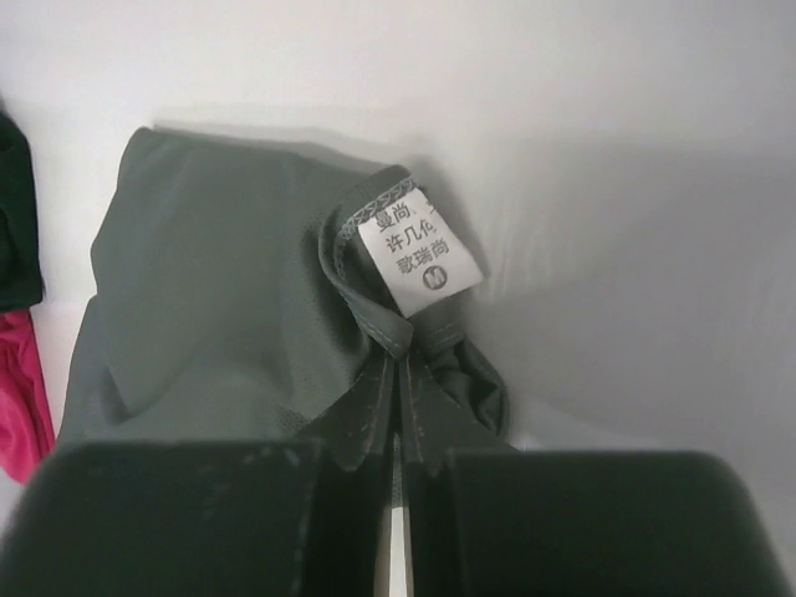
### Can the camera see the pale neck label right now? (Y/N)
Y

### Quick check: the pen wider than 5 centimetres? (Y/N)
I can't see the pen here.

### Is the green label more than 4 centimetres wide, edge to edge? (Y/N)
This image doesn't seem to have a green label in it.

